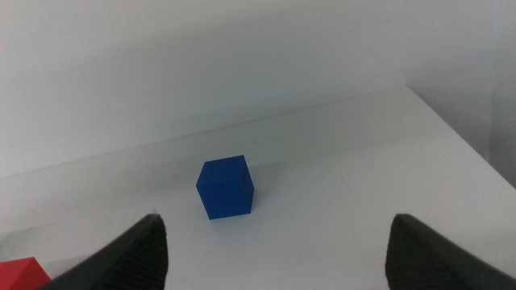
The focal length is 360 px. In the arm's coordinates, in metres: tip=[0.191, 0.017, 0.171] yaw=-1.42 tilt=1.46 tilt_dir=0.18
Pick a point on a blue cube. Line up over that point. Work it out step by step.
Blue cube: pixel (224, 187)
Where the gripper would land: below the picture
Offset right in the picture ≈ -0.074 m
Offset up in the picture ≈ 0.243 m
Picture right, in the arm's axes = (cos(yaw), sin(yaw)) = (cos(-1.42), sin(-1.42)) = (0.150, -0.989)
Picture up, in the arm's axes = (-sin(yaw), cos(yaw)) = (0.989, 0.150)
Move = offset right * picture right + offset up * picture up = -0.074 * (0.150, -0.989) + 0.243 * (0.989, 0.150) = (0.229, 0.110) m
New position = tip + move = (0.191, 0.017) + (0.229, 0.110) = (0.420, 0.127) m
Distance to move = sqrt(0.229^2 + 0.110^2) = 0.254 m
Lined up already (within 0.02 m)? 0.254 >= 0.02, so no
